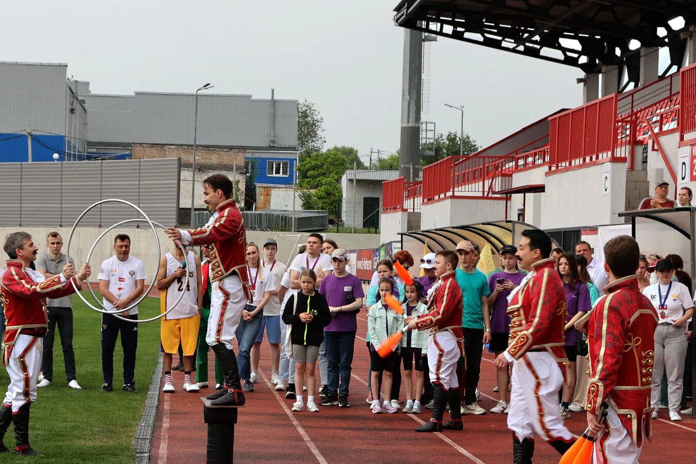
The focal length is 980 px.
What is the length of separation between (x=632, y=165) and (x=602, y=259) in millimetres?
6472

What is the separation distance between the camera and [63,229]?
47.4 m

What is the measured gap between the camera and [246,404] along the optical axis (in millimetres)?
13144

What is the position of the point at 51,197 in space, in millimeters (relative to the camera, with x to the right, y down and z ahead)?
(-14509, -1679, 48242)

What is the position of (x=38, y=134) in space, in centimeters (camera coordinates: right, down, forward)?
(-2381, -750, 7598)

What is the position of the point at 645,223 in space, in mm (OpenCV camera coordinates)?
(4472, -119, 14848)

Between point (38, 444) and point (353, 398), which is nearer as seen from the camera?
point (38, 444)

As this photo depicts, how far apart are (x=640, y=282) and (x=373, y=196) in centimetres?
6595

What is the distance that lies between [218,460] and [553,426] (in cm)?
323

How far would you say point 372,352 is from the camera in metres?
13.0

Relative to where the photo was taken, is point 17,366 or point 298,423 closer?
point 17,366

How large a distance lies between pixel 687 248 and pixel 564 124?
1115 cm

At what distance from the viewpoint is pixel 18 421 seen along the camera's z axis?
348 inches

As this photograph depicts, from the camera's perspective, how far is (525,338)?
7683 millimetres

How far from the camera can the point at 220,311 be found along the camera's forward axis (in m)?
8.68

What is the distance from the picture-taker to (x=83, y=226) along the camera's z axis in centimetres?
4673

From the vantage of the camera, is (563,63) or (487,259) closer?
(487,259)

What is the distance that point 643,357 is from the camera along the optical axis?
20.5ft

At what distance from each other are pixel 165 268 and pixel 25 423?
13.1 feet

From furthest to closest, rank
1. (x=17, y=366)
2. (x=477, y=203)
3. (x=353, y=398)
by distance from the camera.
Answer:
(x=477, y=203) → (x=353, y=398) → (x=17, y=366)

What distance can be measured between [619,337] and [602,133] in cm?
1675

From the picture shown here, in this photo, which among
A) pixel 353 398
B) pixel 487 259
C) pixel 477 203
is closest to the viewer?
pixel 353 398

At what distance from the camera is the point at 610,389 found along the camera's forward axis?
20.1ft
